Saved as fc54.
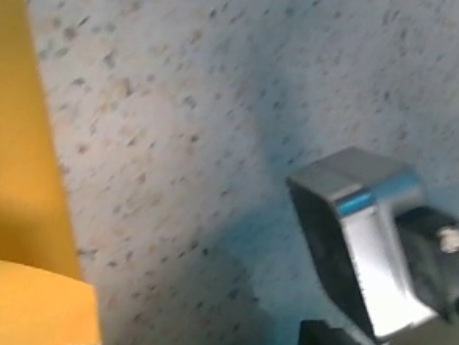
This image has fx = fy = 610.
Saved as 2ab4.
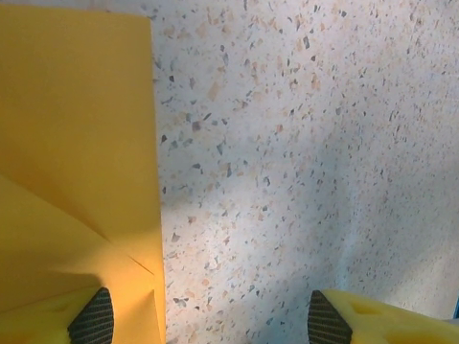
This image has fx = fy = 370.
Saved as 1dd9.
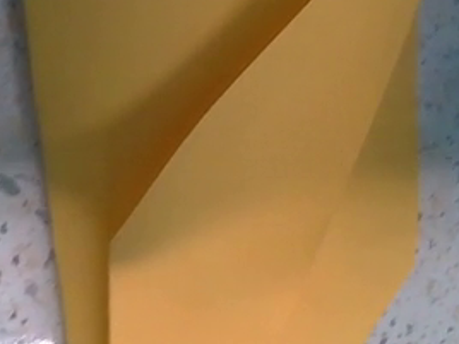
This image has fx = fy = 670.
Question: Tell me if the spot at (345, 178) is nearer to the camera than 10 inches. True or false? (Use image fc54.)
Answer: true

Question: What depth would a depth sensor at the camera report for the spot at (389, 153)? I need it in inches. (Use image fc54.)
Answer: 10.3 inches

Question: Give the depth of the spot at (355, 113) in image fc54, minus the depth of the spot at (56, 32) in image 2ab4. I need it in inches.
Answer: 6.6 inches

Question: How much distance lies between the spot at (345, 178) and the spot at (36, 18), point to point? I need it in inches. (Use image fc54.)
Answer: 3.2 inches

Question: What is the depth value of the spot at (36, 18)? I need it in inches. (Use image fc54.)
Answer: 5.5 inches

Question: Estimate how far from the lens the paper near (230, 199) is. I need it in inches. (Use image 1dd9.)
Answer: 4.9 inches

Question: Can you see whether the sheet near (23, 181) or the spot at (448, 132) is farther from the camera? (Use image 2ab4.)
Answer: the spot at (448, 132)

